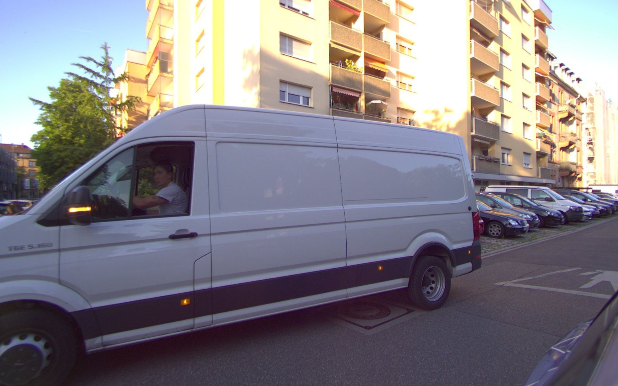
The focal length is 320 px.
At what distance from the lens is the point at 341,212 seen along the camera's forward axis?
382 centimetres

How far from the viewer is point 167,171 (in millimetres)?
3290

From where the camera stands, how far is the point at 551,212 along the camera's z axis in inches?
594

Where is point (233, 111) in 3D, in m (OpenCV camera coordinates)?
(-0.77, -0.81, 3.44)

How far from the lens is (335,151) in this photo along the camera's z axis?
3.97 metres

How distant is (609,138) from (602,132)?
4.46 meters

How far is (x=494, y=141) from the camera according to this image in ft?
85.6

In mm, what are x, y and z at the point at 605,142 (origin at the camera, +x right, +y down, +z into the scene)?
(42897, -6492, 45557)

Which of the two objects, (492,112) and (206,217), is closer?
(206,217)

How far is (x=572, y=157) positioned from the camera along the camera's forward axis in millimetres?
40123

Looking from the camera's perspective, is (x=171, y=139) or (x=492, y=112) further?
(x=492, y=112)

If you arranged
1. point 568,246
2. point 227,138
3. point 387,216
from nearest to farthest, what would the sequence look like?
point 227,138, point 387,216, point 568,246

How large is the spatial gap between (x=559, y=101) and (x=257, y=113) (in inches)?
1825

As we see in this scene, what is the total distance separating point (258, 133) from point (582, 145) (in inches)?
2049

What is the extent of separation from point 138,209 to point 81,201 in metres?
0.57

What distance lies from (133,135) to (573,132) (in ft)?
156

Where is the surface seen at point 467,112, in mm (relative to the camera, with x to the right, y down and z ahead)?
(11747, -5349, 23132)

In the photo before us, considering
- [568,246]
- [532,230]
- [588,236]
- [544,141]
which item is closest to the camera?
[568,246]

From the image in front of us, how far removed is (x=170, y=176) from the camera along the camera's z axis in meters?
3.35

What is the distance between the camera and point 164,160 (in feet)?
10.7

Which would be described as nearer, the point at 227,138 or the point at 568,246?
the point at 227,138

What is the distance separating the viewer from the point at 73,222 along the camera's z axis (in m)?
2.57

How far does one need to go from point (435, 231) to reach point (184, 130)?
11.5 ft
